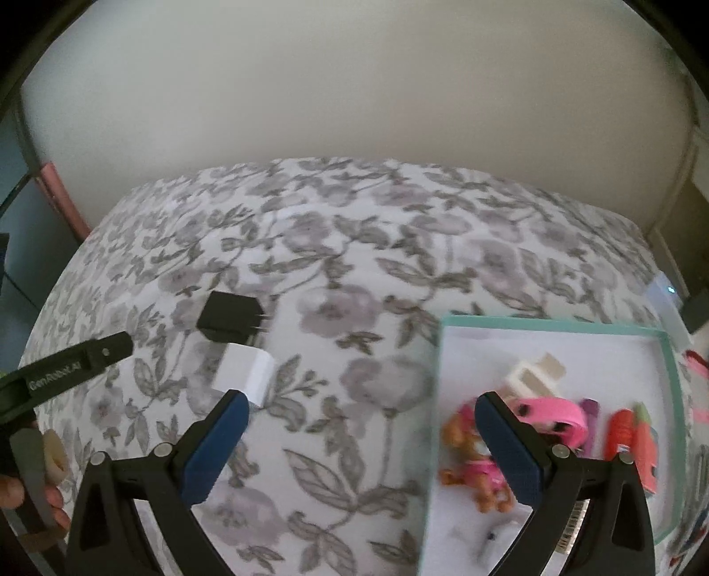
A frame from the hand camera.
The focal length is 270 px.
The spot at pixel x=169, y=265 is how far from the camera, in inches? 12.0 in
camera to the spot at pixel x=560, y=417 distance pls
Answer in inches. 4.4 in
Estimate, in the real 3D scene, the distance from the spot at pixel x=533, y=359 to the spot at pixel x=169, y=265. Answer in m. 0.435 m
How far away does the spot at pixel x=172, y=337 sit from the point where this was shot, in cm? 24.2 cm
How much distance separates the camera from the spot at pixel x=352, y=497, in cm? 15.8 cm
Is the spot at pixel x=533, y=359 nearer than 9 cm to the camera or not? no
